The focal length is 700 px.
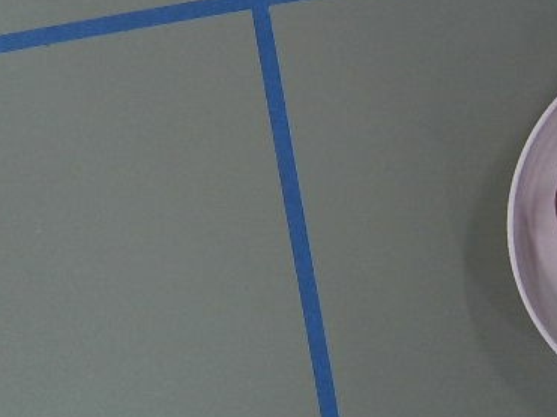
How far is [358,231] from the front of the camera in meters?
0.401

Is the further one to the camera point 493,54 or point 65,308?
point 65,308

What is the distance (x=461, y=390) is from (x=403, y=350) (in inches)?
1.59

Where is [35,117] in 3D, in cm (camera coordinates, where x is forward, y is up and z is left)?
(40.6, 5.3, 14.1)

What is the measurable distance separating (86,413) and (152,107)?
0.182 metres

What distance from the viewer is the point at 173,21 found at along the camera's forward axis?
398 mm

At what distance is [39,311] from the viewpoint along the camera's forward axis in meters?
0.415

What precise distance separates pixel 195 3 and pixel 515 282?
0.773ft

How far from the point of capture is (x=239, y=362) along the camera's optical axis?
0.411 meters

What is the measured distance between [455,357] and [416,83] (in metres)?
0.159

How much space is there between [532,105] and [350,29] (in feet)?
0.369

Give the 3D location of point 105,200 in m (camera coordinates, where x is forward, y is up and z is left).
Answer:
(0.408, 0.005, 0.100)

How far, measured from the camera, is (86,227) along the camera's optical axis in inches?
16.13

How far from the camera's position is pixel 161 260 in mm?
409

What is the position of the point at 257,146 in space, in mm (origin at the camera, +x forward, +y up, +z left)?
(401, 36, 12)

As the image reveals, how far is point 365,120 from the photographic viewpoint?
1.299 feet

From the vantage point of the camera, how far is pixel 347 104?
0.396 metres

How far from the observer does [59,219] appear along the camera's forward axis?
410 millimetres

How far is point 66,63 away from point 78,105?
25 millimetres
